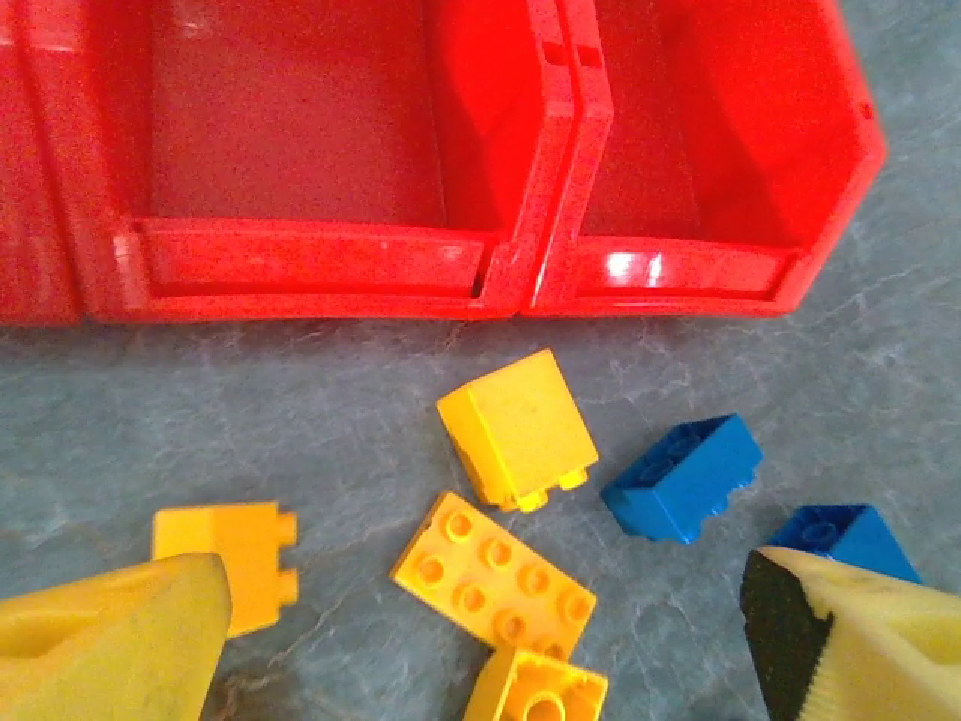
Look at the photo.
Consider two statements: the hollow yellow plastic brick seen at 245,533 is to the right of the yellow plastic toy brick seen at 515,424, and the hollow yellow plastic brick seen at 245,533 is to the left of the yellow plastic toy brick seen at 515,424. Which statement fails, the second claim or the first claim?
the first claim

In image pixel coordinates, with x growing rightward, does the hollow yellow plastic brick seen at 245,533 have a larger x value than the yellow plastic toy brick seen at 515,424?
no

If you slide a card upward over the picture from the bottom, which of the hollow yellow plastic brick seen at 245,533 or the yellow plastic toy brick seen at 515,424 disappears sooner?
the hollow yellow plastic brick

